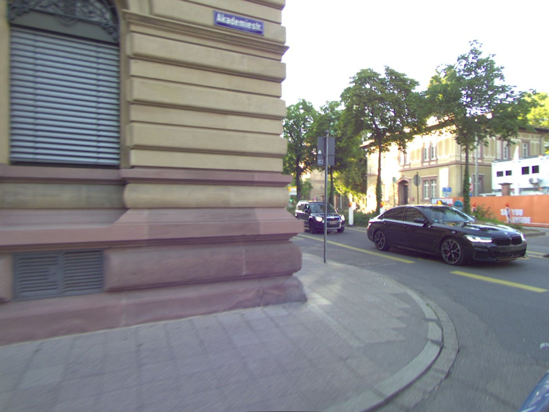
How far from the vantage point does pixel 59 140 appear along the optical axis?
4354mm

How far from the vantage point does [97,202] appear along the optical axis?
4386 millimetres

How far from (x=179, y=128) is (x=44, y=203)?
5.97 ft

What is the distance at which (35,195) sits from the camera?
412 cm

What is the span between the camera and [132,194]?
4.19m

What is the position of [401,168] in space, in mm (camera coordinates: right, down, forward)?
(16210, -4598, 42876)

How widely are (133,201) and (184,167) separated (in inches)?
29.7

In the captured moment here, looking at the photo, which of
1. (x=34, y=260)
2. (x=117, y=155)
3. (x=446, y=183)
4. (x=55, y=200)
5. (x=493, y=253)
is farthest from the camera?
(x=446, y=183)

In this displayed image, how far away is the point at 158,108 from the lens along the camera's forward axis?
14.4 feet

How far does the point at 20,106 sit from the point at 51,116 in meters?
0.33

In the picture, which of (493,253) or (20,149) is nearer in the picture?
(20,149)

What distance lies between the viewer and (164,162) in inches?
174

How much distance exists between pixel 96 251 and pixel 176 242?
0.90m

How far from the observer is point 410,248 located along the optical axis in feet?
31.8

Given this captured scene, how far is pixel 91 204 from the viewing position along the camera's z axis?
14.4 ft

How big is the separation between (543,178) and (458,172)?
25.6 feet

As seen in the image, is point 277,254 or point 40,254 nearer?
point 40,254

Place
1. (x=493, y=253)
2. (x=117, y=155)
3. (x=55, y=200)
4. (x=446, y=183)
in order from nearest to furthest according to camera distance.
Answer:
1. (x=55, y=200)
2. (x=117, y=155)
3. (x=493, y=253)
4. (x=446, y=183)

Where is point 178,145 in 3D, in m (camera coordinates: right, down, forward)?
(-1.25, -0.76, 4.48)

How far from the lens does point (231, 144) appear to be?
470cm

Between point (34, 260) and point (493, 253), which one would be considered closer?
point (34, 260)

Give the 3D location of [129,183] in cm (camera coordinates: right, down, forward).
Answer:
(-177, -26, 421)

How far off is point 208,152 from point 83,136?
63.1 inches
